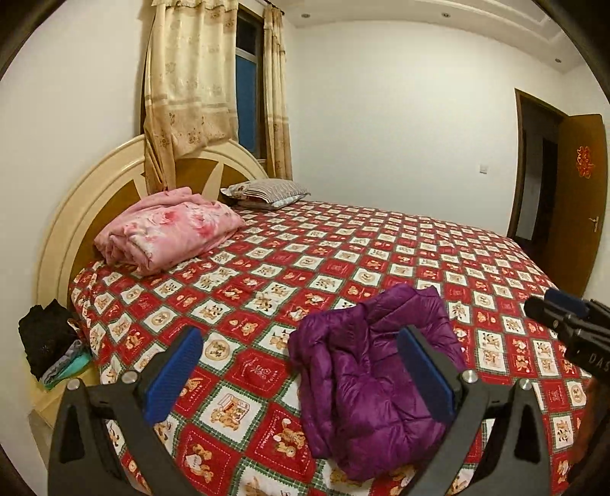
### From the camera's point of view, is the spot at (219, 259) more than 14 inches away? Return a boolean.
True

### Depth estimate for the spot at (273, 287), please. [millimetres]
Looks like 631 millimetres.

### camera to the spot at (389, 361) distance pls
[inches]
Approximately 11.9 inches.

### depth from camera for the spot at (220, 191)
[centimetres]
That's 146.1 centimetres.

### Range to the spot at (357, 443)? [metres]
It's about 0.198 metres away.

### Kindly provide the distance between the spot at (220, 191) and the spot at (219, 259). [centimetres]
Best guess: 83.8 centimetres.

